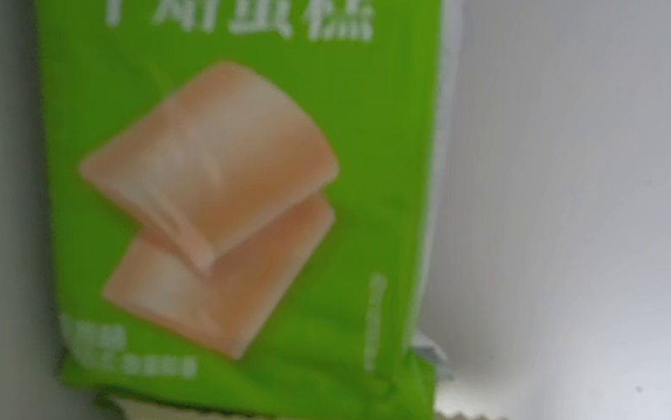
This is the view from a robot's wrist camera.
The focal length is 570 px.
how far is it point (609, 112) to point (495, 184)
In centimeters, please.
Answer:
1.9
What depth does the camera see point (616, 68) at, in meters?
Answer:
0.083
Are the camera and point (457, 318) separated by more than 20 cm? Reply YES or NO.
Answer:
NO
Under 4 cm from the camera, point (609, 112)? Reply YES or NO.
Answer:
NO
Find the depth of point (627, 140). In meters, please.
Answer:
0.086
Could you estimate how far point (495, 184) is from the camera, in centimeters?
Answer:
8.8
